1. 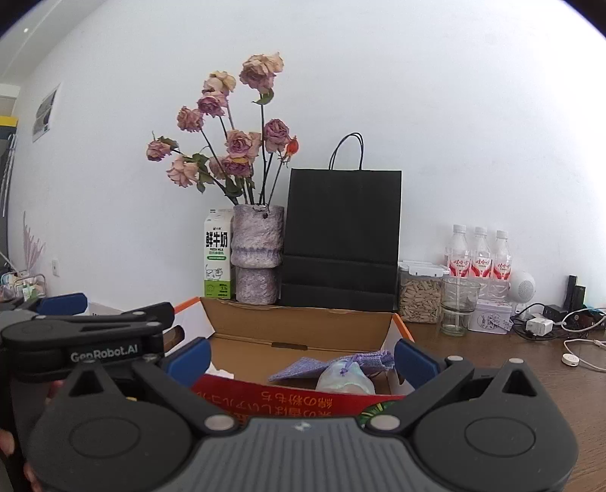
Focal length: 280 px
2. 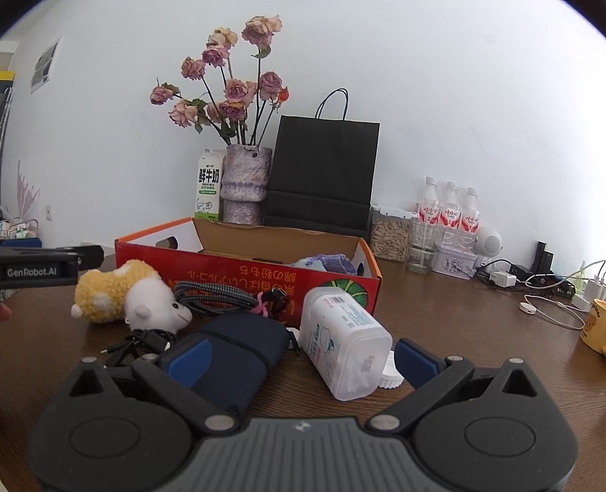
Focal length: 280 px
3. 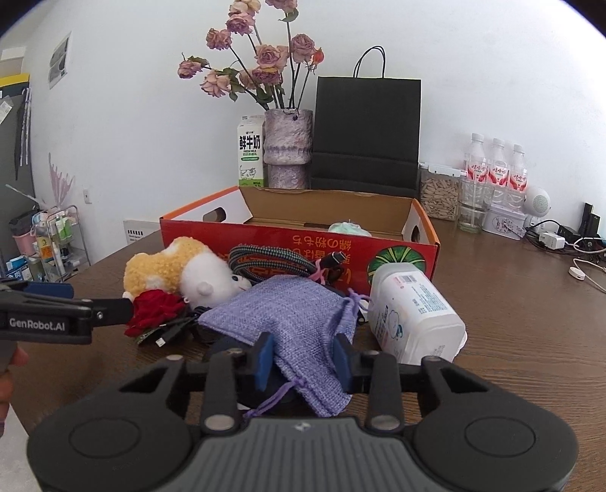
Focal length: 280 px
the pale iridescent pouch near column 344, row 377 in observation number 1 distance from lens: 26.5 cm
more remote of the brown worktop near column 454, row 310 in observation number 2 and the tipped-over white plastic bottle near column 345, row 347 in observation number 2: the brown worktop
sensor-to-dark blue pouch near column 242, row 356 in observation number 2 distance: 18.9 cm
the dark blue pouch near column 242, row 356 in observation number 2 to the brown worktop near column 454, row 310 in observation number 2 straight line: 36.9 cm
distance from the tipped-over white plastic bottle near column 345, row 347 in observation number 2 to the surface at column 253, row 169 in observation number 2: 60.6 cm
